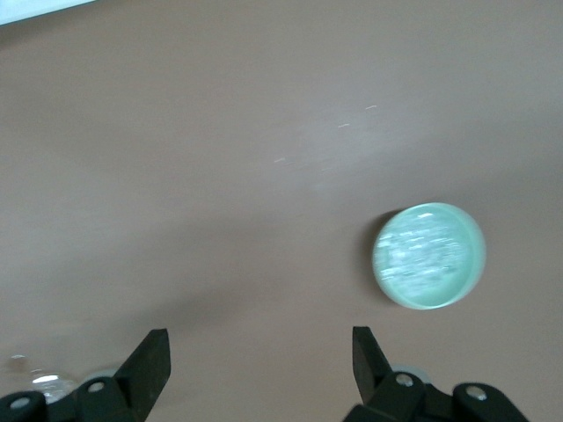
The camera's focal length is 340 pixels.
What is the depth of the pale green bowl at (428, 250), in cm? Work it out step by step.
Physical size ≈ 14.0 cm
Edge pixels: (372, 256), (485, 256)
Size in the image = 485 - 372 = 113 px
Depth = focal length × physical size / size in the image = 340 × 14.0 / 113 = 42.1 cm
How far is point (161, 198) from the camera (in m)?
0.46
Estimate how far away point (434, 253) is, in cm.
45.8
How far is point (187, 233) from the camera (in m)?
0.46
